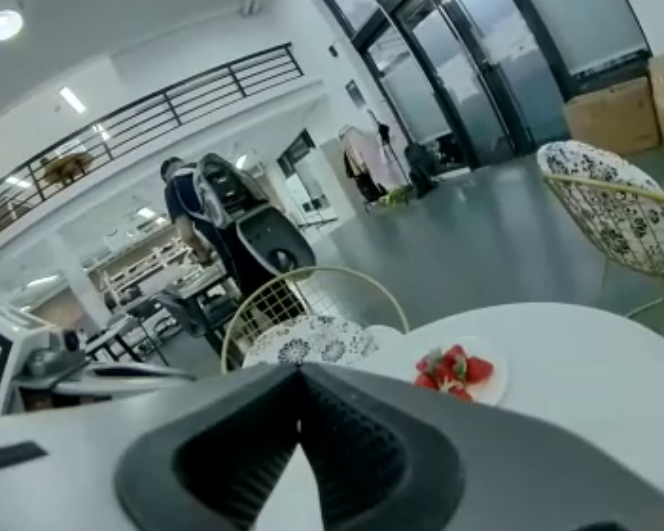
### The strawberries at <456, 367> from point <218, 33>, distance?
(a) 2.26 metres (b) 3.65 metres (c) 5.88 metres
(c) 5.88 metres

### what depth is the strawberries at <456, 367> at
(a) 0.26 metres (b) 0.09 metres (c) 0.15 metres
(a) 0.26 metres

### Which is nearer to us in this shot, point <434, 8> or point <227, 399>?
(a) point <227, 399> (b) point <434, 8>
(a) point <227, 399>

### How far does point <84, 102> lie from the point of view of this shot?
(a) 1.81 metres (b) 3.12 metres
(b) 3.12 metres

### is point <69, 97> further away than 2 metres from cam
(a) No (b) Yes
(b) Yes

### Based on this photo, what's the distance between point <434, 8> and point <69, 97>?
(a) 2.59 metres (b) 5.45 metres
(b) 5.45 metres

